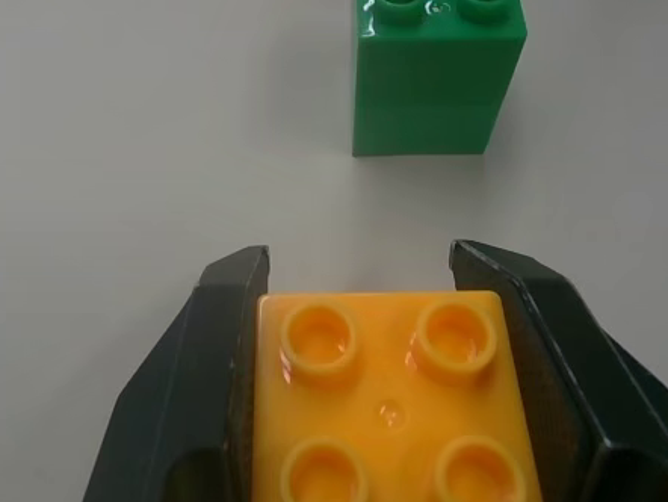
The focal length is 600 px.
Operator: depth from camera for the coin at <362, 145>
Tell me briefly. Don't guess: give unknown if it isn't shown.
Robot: unknown
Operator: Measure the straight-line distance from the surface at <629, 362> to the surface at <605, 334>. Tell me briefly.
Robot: My estimate is 4 mm.
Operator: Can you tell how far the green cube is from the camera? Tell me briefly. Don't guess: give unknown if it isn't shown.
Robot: Depth: 105 mm.
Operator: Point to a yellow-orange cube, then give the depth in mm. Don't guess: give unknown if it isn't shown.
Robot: <395, 427>, 71 mm
